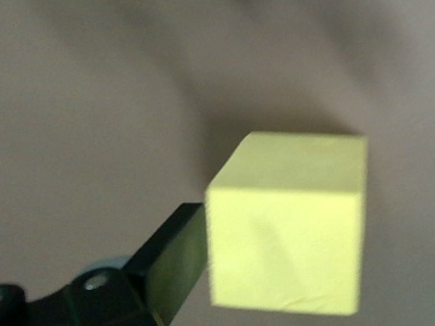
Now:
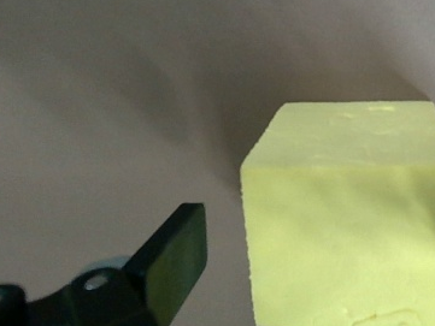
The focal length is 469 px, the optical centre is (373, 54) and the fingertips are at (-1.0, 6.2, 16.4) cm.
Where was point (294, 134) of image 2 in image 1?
[252, 161]
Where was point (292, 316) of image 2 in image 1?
[240, 298]
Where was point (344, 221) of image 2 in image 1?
[283, 229]
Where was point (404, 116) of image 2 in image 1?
[337, 150]
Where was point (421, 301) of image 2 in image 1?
[336, 290]
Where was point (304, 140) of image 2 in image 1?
[258, 166]
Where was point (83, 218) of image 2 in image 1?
[84, 216]
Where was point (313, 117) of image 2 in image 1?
[269, 146]
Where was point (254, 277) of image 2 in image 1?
[214, 267]
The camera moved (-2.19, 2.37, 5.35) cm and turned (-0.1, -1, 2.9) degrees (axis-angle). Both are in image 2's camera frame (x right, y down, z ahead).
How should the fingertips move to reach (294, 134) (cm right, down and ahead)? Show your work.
Same point in image 1: (252, 161)
Lens distortion: small
Without the rotation = (252, 161) rotated by (0.1, 1, -2.9) degrees = (266, 165)
Parallax in y = 165 − 134 = 31 px
Pixels from centre = 165 − 54 = 111 px
Depth = (focal length × move down − pixels from centre × move ahead) ÷ parallax = (469 × 2.37 − 111 × 5.35) ÷ 31 = (1111.53 − 593.85) ÷ 31 = 517.68 ÷ 31 = 16.7 cm
Right of the camera = (x − centre x) × depth ÷ focal length = (294 − 373) × 16.7 ÷ 469 = -2.8 cm
Down from the camera = (y − centre y) × depth ÷ focal length = (134 − 54) × 16.7 ÷ 469 = 2.8 cm
From the fingertips = (right, down, depth) − fingertips = (-2.8, 2.8, 16.7) − (-1.0, 6.2, 16.4) = (-1.8, -3.4, 0.3) cm
If I closed now, would that point be between the fingertips? no
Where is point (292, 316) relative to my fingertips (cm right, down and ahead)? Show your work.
Same point in image 1: (240, 298)
Lens distortion: small
Without the rotation = (240, 298) rotated by (0.1, 1, -2.9) degrees = (261, 302)
Parallax in x = 261 − 292 = -31 px
Pixels from centre = 261 − 373 = -112 px
Depth = (focal length × move right − pixels from centre × move ahead) ÷ parallax = (469 × (-2.19) − (-112) × 5.35) ÷ (-31) = (-1027.11 − (-599.2)) ÷ (-31) = -427.91 ÷ (-31) = 13.8 cm
Right of the camera = (x − centre x) × depth ÷ focal length = (292 − 373) × 13.8 ÷ 469 = -2.4 cm
Down from the camera = (y − centre y) × depth ÷ focal length = (316 − 54) × 13.8 ÷ 469 = 7.7 cm
From the fingertips = (right, down, depth) − fingertips = (-2.4, 7.7, 13.8) − (-1.0, 6.2, 16.4) = (-1.4, 1.5, -2.6) cm
If I closed now, would that point be between the fingertips? maybe
